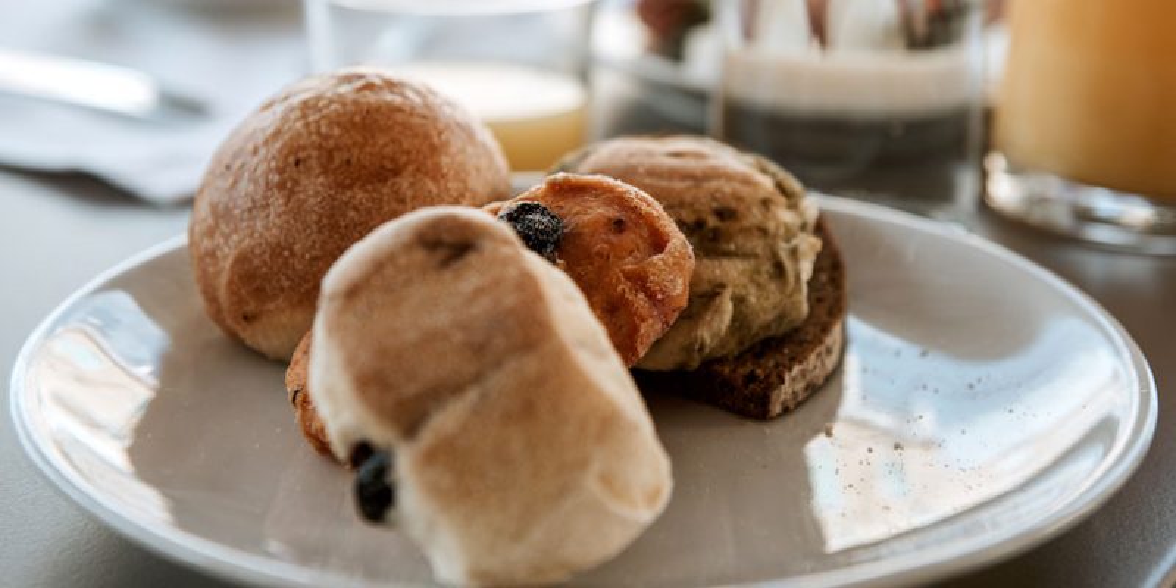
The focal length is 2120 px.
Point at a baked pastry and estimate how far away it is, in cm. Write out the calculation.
Pixel: (593, 256)
Edges: (287, 385), (678, 230)
Size in pixels = √((678 − 287)² + (385 − 230)²) = 421 px
Real size ≈ 8.3 cm
Distance from the camera = focal length × real size / size in pixels = 2120 × 8.3 / 421 = 41.8 cm
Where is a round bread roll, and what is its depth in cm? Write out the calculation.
Pixel: (324, 191)
Edges: (197, 282), (453, 103)
Size in pixels = √((453 − 197)² + (282 − 103)²) = 312 px
Real size ≈ 6.9 cm
Distance from the camera = focal length × real size / size in pixels = 2120 × 6.9 / 312 = 46.9 cm
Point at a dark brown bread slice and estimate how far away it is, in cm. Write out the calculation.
Pixel: (773, 356)
Edges: (704, 402), (844, 302)
Size in pixels = √((844 − 704)² + (402 − 302)²) = 172 px
Real size ≈ 3.7 cm
Distance from the camera = focal length × real size / size in pixels = 2120 × 3.7 / 172 = 45.6 cm
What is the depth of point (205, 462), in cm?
42.3
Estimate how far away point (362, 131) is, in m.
0.464
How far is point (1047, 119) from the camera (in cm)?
57.4
